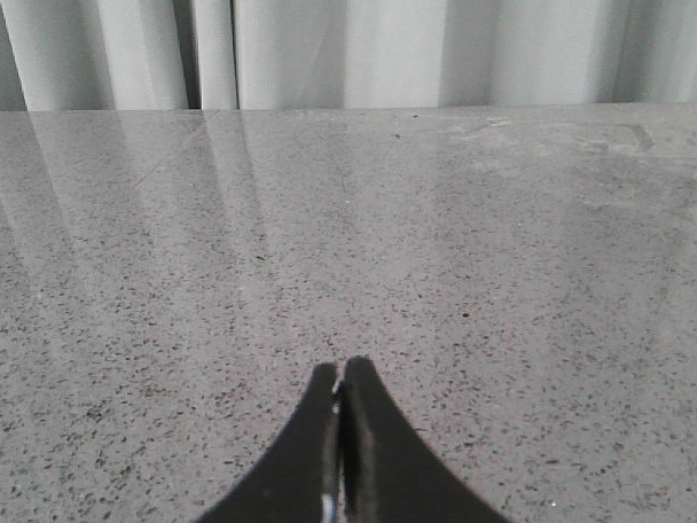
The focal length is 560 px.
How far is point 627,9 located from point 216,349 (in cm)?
58.0

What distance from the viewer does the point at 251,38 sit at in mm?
613

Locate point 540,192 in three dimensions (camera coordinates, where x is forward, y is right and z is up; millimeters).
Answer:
(412, 139, 50)

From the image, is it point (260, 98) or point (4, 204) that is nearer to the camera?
point (4, 204)

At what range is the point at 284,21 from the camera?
2.010ft

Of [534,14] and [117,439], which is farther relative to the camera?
[534,14]

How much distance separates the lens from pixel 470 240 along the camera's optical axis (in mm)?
349

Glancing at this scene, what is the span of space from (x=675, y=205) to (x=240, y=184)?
311mm

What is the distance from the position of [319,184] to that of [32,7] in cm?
43.9

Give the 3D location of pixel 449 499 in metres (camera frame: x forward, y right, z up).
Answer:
(0.069, 0.012, -0.028)

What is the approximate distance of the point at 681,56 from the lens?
23.82 inches

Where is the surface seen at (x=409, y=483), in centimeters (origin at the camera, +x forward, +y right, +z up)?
(7.2, 0.8, -2.8)

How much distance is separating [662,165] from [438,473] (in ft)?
1.500

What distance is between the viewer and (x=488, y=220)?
0.371 metres

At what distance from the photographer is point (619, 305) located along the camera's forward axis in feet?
0.927

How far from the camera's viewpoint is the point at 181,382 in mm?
239

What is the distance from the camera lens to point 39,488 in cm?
19.4

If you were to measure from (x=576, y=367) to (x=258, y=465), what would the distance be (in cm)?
19.9

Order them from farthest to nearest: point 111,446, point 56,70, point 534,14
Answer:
1. point 56,70
2. point 534,14
3. point 111,446

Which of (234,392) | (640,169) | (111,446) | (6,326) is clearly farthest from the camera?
(640,169)

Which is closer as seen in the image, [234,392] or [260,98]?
[234,392]

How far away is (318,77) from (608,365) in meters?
0.503

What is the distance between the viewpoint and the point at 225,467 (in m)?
0.200
